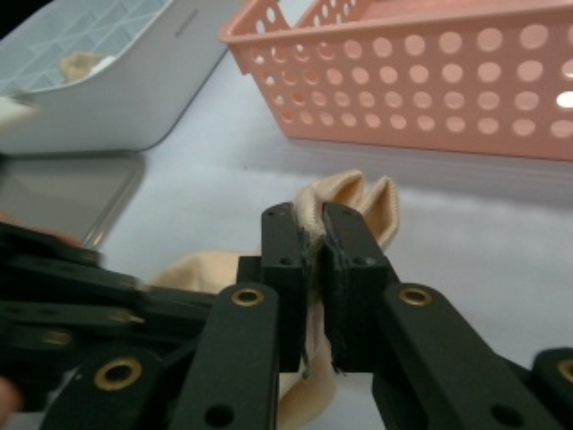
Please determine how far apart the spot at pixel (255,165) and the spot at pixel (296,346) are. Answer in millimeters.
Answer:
My estimate is 206mm.
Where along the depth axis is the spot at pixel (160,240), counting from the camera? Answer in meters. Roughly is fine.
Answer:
Maybe 0.26m.
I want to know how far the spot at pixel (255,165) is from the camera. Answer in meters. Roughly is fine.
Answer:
Depth: 0.27m.
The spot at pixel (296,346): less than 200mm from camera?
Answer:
Yes.
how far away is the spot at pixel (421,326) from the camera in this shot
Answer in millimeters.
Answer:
Maybe 63mm.
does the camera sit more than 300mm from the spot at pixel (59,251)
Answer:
No.
